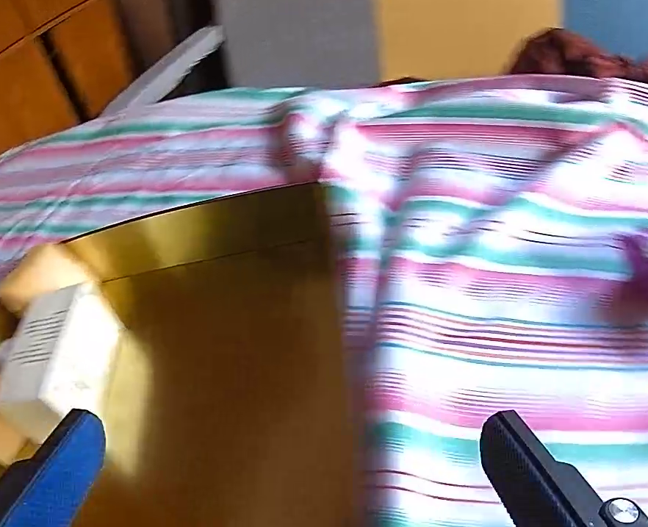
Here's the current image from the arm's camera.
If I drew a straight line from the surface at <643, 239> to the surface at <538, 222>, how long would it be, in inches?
3.2 in.
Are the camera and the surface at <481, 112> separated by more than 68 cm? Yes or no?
No.
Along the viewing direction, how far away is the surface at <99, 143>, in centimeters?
55.1 cm.
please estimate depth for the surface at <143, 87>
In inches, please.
29.6 in.
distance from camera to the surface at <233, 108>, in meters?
0.510 m.
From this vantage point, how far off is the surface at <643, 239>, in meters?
0.241 m.
